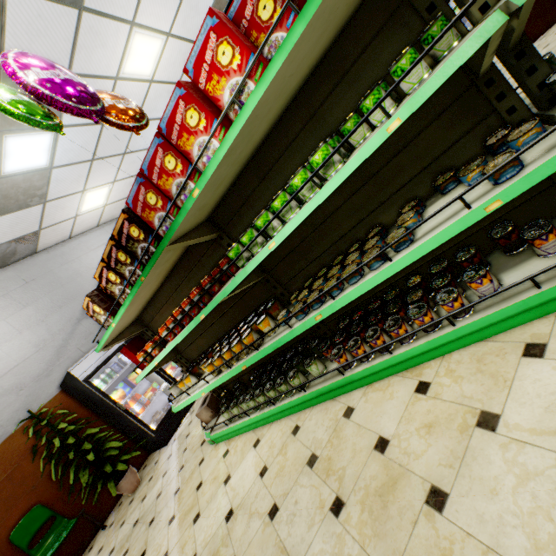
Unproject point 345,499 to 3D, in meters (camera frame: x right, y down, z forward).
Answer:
(0.40, 1.31, 1.65)

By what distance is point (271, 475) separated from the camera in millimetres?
2324

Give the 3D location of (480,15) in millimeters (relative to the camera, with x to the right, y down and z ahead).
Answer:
(1032, -1337, 1414)

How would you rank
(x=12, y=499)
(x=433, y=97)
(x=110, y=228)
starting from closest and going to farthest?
(x=433, y=97), (x=12, y=499), (x=110, y=228)

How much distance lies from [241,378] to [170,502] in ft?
5.51

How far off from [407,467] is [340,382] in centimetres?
82

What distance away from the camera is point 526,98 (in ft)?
6.18

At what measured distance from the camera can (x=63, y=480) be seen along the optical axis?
4895 mm

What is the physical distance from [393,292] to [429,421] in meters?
0.99

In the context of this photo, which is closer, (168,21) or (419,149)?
(419,149)

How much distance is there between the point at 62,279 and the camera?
6.67 m

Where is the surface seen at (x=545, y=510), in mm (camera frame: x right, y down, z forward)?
(968, 842, 1007)

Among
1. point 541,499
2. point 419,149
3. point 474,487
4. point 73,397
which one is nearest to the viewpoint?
point 541,499

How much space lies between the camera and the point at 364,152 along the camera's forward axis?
1.38 metres

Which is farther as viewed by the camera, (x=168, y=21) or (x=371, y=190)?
(x=168, y=21)

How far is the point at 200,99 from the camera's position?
158 cm

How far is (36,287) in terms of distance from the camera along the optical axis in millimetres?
6242

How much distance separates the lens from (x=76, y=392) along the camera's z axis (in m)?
5.41

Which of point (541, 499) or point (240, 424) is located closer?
point (541, 499)

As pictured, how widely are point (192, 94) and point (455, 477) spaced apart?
93.2 inches

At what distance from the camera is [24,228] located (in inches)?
224

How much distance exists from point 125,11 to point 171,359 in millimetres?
5006

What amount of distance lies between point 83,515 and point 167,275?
4.69 metres
